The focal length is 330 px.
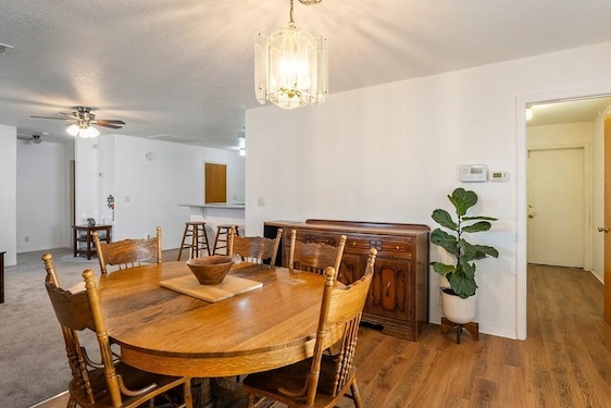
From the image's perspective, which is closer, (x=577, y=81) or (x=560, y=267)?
(x=577, y=81)

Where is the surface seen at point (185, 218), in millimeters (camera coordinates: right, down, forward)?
(-2788, 323, 7864)

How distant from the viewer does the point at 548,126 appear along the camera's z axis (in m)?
5.32

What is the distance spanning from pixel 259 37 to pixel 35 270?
5745 mm

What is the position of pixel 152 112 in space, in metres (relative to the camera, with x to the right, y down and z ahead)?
(-2.21, -1.33, 4.89)

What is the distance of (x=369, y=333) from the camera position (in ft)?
9.85

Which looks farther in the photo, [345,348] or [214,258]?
[214,258]

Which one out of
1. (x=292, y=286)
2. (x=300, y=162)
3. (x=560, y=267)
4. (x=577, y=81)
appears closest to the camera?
(x=292, y=286)

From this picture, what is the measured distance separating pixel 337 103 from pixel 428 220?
1.65 meters

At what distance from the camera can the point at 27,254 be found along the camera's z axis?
271 inches

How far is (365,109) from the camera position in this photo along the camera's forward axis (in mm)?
3598

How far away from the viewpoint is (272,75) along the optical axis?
6.10 ft

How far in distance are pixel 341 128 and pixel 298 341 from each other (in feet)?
9.65

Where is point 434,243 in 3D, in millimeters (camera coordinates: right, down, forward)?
(1129, 340, 2870)

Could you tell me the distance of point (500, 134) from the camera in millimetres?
2913

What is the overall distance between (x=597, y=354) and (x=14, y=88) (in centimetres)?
607

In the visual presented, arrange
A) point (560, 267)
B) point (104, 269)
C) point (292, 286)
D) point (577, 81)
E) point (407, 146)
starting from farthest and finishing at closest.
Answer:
point (560, 267)
point (407, 146)
point (577, 81)
point (104, 269)
point (292, 286)

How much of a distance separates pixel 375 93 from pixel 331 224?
4.95ft

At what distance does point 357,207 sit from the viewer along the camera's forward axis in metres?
3.68

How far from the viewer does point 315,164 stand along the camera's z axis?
399cm

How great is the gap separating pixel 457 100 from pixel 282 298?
260 centimetres

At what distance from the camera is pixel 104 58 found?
115 inches

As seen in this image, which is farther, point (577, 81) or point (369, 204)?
point (369, 204)
